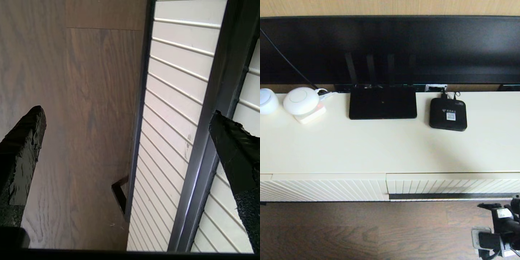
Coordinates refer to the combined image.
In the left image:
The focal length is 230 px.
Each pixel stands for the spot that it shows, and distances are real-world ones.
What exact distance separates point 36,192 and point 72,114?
18.9 centimetres

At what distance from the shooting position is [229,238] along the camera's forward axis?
0.186m

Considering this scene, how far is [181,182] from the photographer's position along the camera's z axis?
0.827 ft

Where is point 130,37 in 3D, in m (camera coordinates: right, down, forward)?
(-0.001, -0.155, 0.393)

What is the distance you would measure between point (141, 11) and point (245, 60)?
10.84 inches

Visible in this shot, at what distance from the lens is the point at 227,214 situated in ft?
0.608

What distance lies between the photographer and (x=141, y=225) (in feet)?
1.223

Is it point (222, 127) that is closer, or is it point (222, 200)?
point (222, 127)

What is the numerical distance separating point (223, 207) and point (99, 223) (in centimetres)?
44.5

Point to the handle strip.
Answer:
[222,91]

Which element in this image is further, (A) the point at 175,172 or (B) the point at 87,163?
(B) the point at 87,163

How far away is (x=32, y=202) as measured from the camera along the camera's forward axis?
18.51 inches

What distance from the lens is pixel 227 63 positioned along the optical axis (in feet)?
0.534

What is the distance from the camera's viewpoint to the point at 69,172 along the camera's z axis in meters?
0.471

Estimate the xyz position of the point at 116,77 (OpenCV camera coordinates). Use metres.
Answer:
(-0.025, -0.095, 0.417)

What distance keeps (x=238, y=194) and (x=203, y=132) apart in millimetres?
93

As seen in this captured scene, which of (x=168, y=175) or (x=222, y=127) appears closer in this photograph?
(x=222, y=127)

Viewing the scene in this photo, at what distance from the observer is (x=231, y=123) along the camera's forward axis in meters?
0.119
